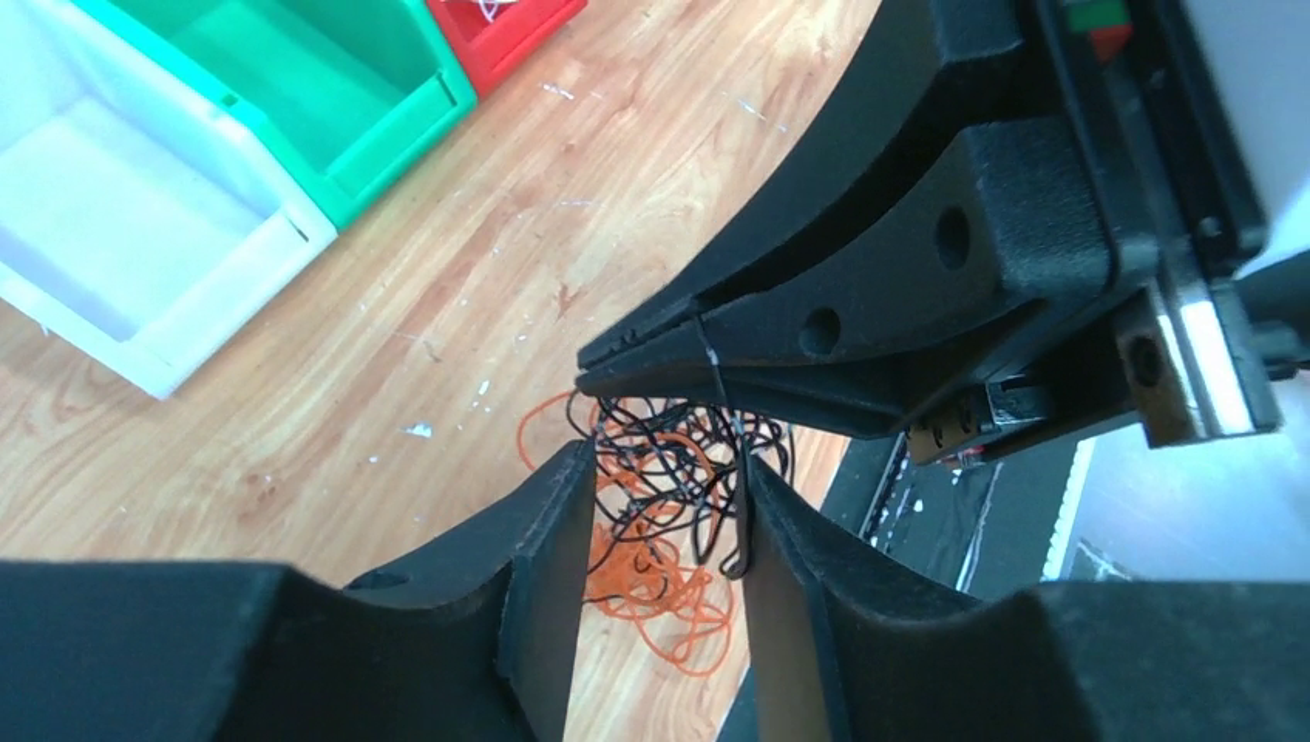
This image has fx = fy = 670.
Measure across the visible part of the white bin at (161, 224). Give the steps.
Physical size ≈ 12.4 cm
Edge pixels: (28, 315), (189, 88)
Size in pixels = √((189 - 28)² + (315 - 88)²) = 278 px
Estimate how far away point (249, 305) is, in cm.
33.6
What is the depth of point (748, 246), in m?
0.13
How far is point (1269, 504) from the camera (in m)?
0.51
